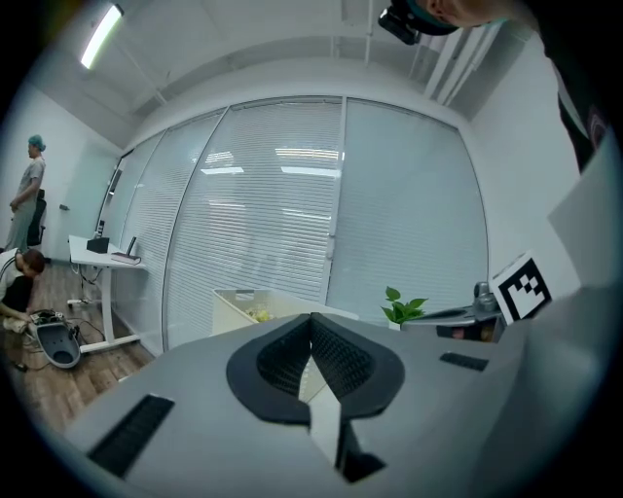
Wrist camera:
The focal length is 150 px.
(1) What's the depth of pixel (312, 134) in this frame (cm)?
Solution: 85.1
(2) depth of pixel (420, 270)
Report lengths in cm.
Solution: 65.8
(3) Camera distance of pixel (208, 289) (cm)?
Solution: 74.5
(4) What depth does the camera see pixel (267, 218) at (cm)?
Solution: 77.4
(5) How far from pixel (208, 289) is pixel (420, 270) (cm)?
Solution: 118.0
(6) Roughly how far is pixel (312, 134) from pixel (300, 145) in the actual scene (cm)?
Solution: 12.8
(7) What's the straight distance from pixel (267, 218) over to pixel (250, 207) (cm)?
Solution: 13.0
